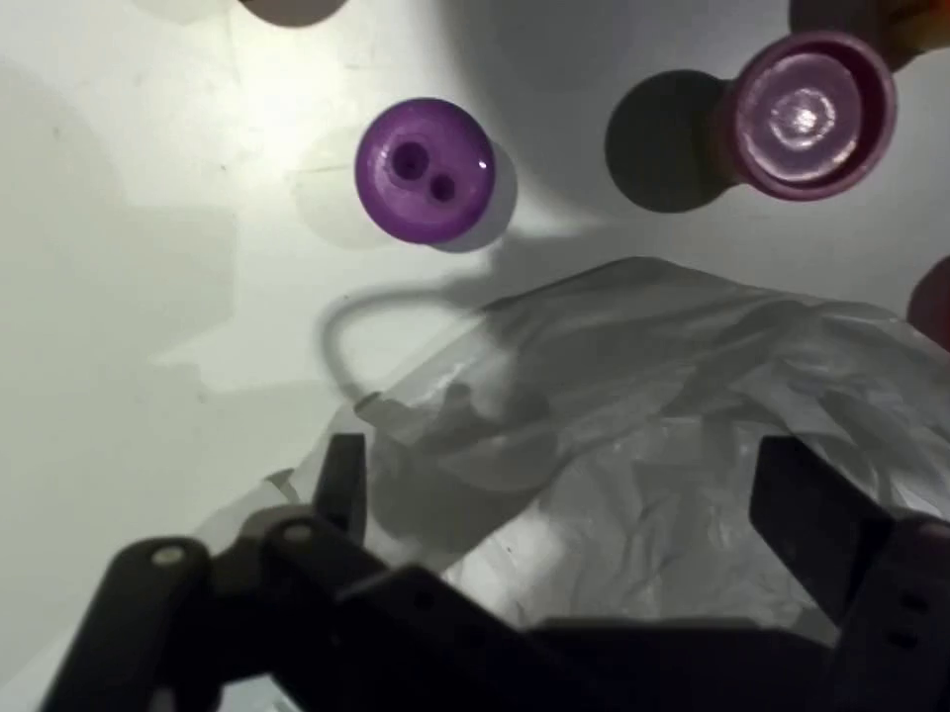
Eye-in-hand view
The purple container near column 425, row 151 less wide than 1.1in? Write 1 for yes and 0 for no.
0

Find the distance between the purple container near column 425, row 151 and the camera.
about 9in

